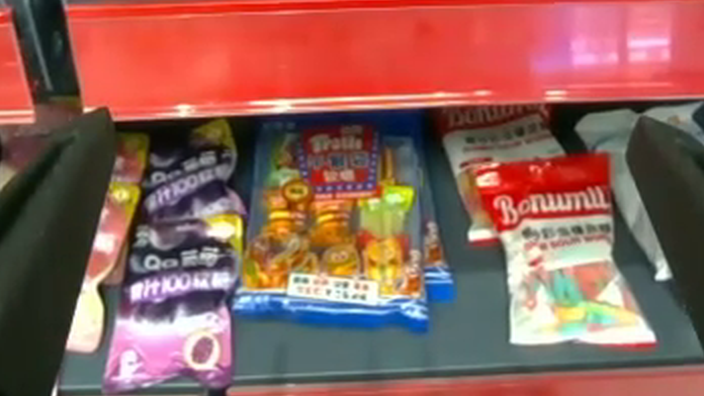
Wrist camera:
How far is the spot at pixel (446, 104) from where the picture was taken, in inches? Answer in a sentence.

The camera sees the spot at pixel (446, 104) at a depth of 8.6 in.

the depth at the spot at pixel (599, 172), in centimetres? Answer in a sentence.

The spot at pixel (599, 172) lies at roughly 59.8 cm from the camera.

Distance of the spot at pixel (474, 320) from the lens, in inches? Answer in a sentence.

The spot at pixel (474, 320) is at a depth of 21.7 in.

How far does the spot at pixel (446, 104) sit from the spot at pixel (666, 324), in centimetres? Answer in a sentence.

The real-world distance between the spot at pixel (666, 324) and the spot at pixel (446, 104) is approximately 42.3 cm.

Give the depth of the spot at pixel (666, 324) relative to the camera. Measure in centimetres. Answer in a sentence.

The spot at pixel (666, 324) lies at roughly 55.3 cm from the camera.

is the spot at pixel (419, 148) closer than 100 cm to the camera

Yes.

